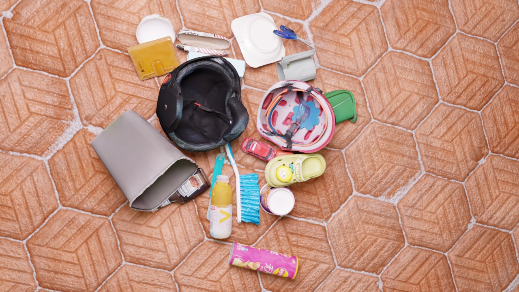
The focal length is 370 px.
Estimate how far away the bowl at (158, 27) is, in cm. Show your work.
Edge pixels: (136, 32), (175, 32)
Physical size across the view ≈ 11.8 cm
Size in the image = 175 - 136 = 39 px
Distance from the camera = focal length · physical size / size in the image = 370 · 11.8 / 39 = 111.9 cm
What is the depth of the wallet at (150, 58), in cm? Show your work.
Edge pixels: (133, 64), (175, 51)
Physical size across the view ≈ 13.2 cm
Size in the image = √((175 - 133)² + (64 - 51)²) = 44 px
Distance from the camera = focal length · physical size / size in the image = 370 · 13.2 / 44 = 111.0 cm
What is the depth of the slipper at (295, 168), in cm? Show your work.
Edge pixels: (265, 175), (325, 160)
Physical size across the view ≈ 18.2 cm
Size in the image = √((325 - 265)² + (175 - 160)²) = 62 px
Distance from the camera = focal length · physical size / size in the image = 370 · 18.2 / 62 = 108.6 cm
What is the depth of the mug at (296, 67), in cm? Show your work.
Edge pixels: (276, 66), (315, 66)
Physical size across the view ≈ 12.1 cm
Size in the image = 315 - 276 = 39 px
Distance from the camera = focal length · physical size / size in the image = 370 · 12.1 / 39 = 114.8 cm
